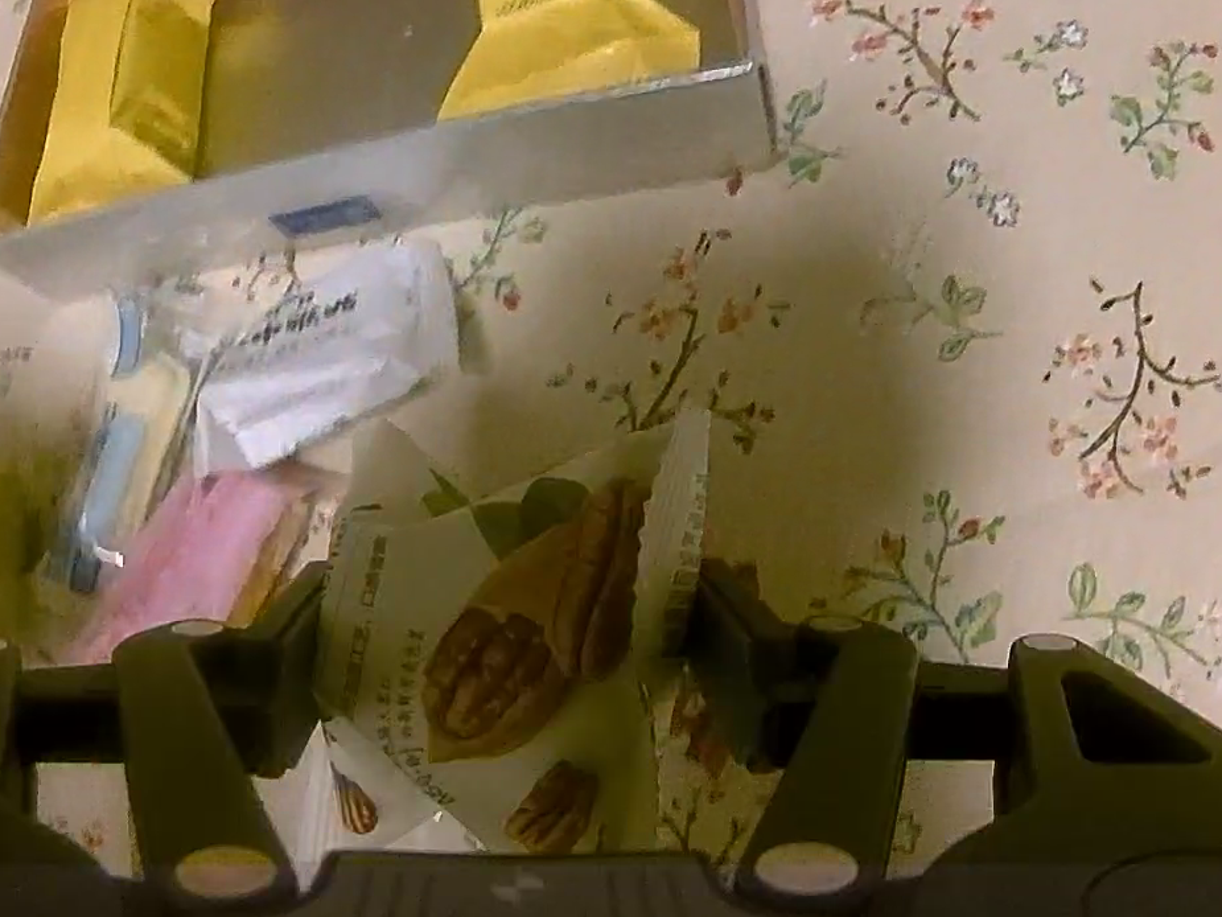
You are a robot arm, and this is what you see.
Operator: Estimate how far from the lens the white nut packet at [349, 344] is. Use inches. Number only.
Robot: 9.5
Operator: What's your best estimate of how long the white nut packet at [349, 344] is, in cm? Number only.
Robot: 7.6
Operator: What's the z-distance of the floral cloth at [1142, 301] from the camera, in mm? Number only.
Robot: 212
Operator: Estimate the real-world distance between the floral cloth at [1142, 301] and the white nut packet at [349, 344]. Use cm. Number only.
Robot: 20.2
